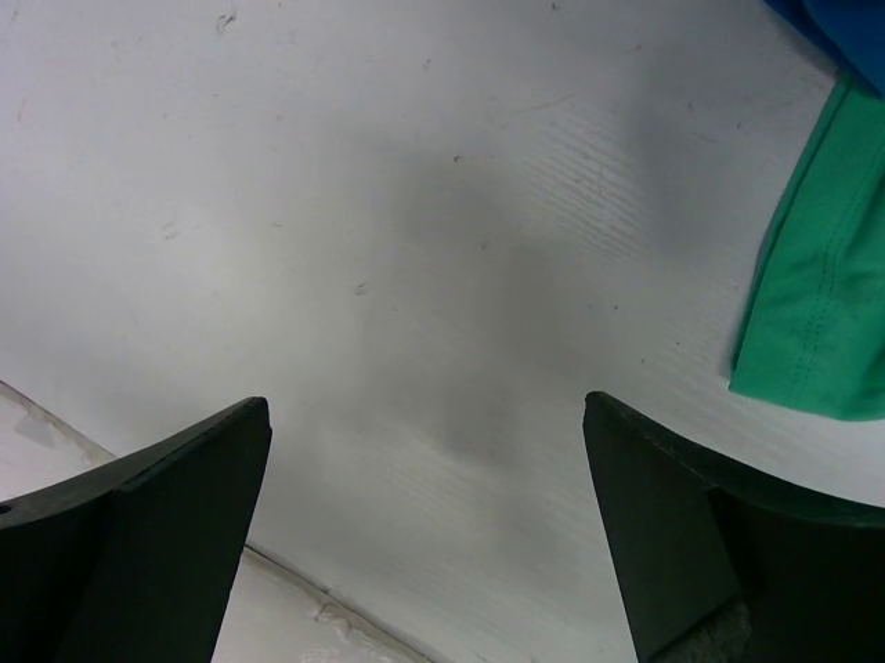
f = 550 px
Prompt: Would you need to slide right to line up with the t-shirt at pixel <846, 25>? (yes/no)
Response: Yes.

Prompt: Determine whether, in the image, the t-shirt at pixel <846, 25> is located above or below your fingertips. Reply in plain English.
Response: In the image, the t-shirt at pixel <846, 25> is above the fingertips.

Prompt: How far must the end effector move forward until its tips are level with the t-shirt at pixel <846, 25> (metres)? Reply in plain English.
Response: The approach-axis offset between the TCP and the t-shirt at pixel <846, 25> is 0.093 metres.

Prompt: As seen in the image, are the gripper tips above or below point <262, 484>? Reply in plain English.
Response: In the image, the gripper tips are above point <262, 484>.

